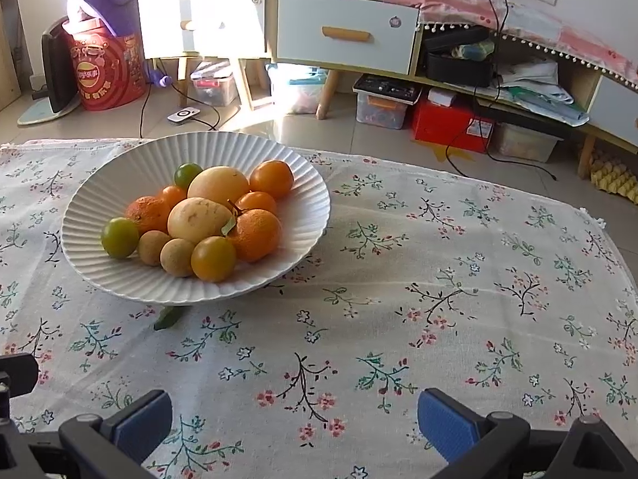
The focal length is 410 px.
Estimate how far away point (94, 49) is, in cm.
101.7
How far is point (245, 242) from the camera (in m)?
0.26
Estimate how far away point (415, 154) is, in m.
1.03
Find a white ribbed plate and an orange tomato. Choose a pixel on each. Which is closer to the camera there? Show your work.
White ribbed plate: pixel (145, 170), depth ≈ 34.1 cm
Orange tomato: pixel (271, 177), depth ≈ 30.9 cm
Compare the depths: 30.9 < 34.1
Closer: orange tomato
